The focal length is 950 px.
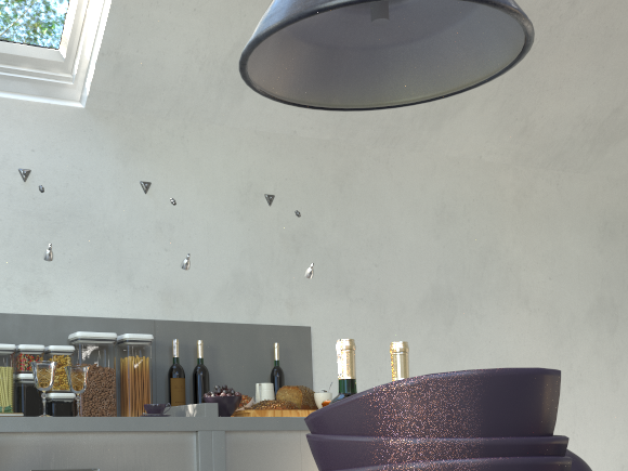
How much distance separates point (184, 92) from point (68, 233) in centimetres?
81

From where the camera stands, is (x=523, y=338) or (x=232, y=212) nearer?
(x=232, y=212)

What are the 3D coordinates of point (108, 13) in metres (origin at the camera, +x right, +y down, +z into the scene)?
(-0.80, -0.87, 3.78)

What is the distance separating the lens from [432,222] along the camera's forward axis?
4.83m

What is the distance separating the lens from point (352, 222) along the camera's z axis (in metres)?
4.58

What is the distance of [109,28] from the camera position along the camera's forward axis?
12.5 ft

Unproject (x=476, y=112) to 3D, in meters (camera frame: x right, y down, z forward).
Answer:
(0.77, -0.58, 4.88)

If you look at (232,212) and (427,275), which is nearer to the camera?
(232,212)

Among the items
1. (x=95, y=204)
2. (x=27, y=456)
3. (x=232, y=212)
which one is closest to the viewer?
(x=27, y=456)

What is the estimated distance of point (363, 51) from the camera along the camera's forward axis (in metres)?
1.69

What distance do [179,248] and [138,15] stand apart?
95 cm

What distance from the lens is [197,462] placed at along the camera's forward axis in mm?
3302

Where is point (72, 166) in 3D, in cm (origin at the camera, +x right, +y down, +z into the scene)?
(-99, -29, 387)

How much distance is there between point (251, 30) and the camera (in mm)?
4097

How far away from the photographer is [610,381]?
5261mm

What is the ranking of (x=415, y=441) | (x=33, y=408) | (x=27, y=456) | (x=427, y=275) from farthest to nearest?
(x=427, y=275)
(x=33, y=408)
(x=27, y=456)
(x=415, y=441)

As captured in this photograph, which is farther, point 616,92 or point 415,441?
point 616,92

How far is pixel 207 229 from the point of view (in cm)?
415

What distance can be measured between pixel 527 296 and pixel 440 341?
62cm

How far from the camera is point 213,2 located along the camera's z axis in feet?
13.0

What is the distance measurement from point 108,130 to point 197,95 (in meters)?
0.42

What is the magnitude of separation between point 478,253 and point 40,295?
228cm

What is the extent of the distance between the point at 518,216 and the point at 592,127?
0.59 meters
